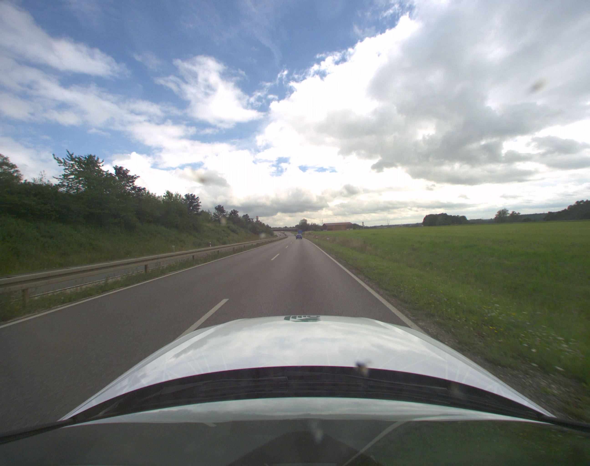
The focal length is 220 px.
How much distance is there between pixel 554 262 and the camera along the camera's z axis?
21.4 ft

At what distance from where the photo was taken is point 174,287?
21.4 feet

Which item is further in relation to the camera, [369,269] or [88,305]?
[369,269]

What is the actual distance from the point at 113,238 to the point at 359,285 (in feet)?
102

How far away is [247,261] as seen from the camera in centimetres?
1246

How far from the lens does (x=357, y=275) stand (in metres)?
8.02

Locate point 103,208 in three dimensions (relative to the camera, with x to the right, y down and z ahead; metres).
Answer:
(-23.23, -2.70, 26.28)

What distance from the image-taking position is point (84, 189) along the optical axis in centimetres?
2357

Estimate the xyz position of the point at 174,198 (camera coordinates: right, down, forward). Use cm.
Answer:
(-2362, -631, 4192)

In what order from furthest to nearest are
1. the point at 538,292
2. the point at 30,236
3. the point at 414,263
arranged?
the point at 30,236 → the point at 414,263 → the point at 538,292

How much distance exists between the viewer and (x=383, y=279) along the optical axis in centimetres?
670

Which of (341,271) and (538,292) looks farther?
(341,271)

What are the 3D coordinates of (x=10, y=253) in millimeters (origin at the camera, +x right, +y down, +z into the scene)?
(-20468, 1517, 15658)

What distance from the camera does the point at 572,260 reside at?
630 centimetres

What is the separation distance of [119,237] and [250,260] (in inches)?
951

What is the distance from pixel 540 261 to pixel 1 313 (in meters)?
14.1

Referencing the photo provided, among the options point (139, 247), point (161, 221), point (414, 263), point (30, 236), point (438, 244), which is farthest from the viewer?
point (161, 221)

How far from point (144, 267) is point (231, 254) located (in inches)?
336

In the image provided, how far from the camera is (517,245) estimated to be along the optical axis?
33.0ft

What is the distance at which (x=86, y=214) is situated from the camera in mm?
25489

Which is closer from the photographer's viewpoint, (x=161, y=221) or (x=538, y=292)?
(x=538, y=292)

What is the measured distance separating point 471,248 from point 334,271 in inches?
275

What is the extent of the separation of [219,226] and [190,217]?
24889 mm
